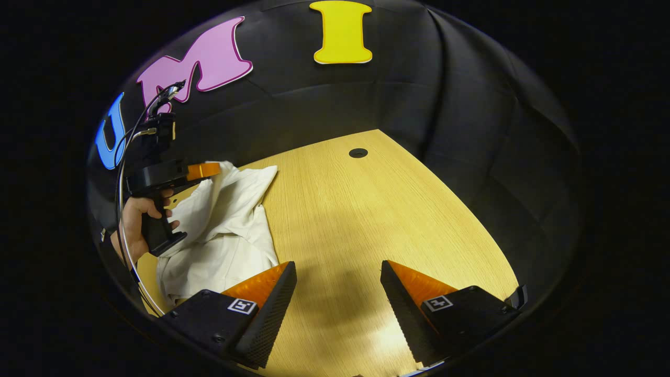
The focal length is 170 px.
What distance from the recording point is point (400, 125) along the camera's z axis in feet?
1.90

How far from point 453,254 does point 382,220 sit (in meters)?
0.15

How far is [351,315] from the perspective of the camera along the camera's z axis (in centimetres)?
17.9

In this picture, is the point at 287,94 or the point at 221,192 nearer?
the point at 287,94

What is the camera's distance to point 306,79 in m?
0.36

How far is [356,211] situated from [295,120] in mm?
359

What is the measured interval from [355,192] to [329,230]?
0.11 m

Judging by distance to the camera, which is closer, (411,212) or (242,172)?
(411,212)

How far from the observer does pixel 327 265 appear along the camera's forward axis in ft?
0.82

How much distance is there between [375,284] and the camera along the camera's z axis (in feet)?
0.69

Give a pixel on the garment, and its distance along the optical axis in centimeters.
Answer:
(225, 225), 27.8 centimeters

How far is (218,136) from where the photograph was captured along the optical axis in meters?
0.39

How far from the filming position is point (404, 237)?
0.26 meters

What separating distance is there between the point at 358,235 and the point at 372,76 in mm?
515

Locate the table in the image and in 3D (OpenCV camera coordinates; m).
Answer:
(366, 220), at (0.057, 0.057, 0.304)

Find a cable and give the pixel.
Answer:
(119, 188)

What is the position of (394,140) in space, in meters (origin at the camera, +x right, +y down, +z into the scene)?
(0.240, -0.243, 0.625)

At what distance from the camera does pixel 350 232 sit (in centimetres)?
29.0

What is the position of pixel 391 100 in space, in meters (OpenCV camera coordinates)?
(0.197, -0.370, 0.491)

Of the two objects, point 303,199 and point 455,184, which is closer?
point 303,199
